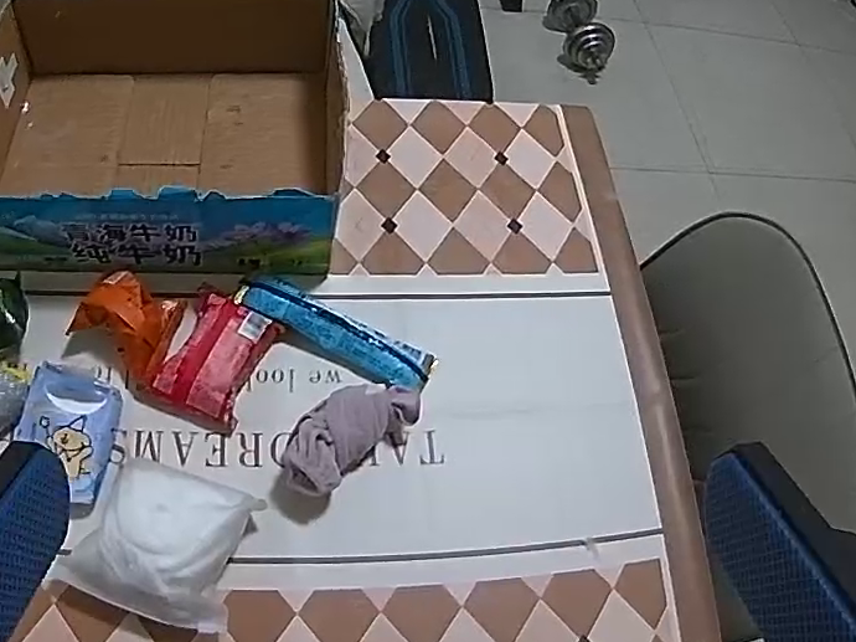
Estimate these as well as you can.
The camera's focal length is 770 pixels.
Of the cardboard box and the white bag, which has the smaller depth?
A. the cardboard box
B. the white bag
B.
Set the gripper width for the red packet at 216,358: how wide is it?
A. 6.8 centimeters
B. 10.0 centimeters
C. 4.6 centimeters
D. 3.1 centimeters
A.
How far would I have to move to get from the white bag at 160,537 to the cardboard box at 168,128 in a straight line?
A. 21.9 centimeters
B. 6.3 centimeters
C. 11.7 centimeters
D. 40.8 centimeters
D.
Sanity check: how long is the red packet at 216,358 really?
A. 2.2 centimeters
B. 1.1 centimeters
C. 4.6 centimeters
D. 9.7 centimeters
D.
